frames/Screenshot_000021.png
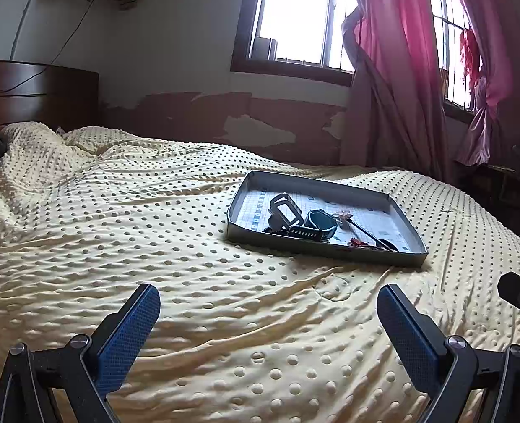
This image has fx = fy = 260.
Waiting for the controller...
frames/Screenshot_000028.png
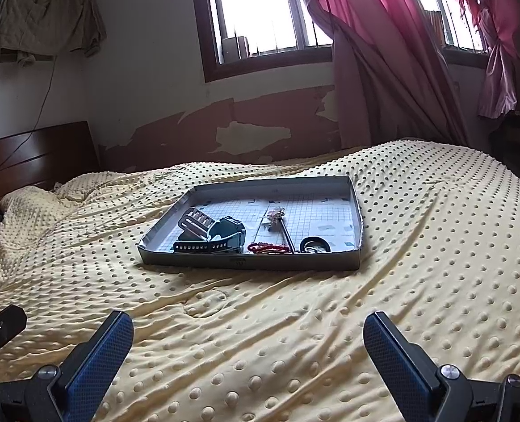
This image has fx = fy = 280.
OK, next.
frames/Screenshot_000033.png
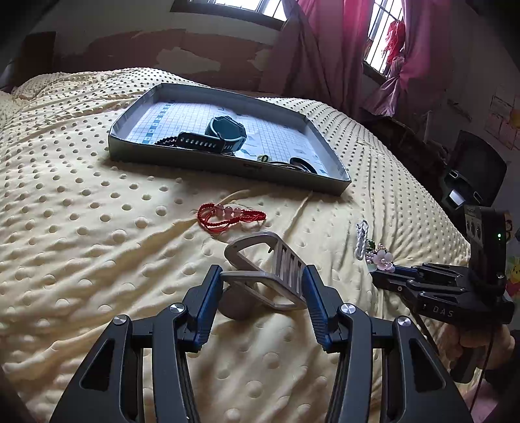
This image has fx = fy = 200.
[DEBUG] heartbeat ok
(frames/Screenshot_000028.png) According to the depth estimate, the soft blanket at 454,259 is 25.8 cm from the camera.
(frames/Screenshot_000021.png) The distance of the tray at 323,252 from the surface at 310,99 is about 106.6 cm.
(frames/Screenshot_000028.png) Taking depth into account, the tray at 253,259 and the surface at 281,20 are 135.4 cm apart.
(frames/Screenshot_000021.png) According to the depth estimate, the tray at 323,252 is 37.7 cm from the camera.
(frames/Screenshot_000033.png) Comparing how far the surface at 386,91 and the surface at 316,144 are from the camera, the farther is the surface at 386,91.
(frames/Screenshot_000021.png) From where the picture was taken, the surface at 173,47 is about 118.6 cm away.
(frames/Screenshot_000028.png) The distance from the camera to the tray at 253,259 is 36.0 cm.
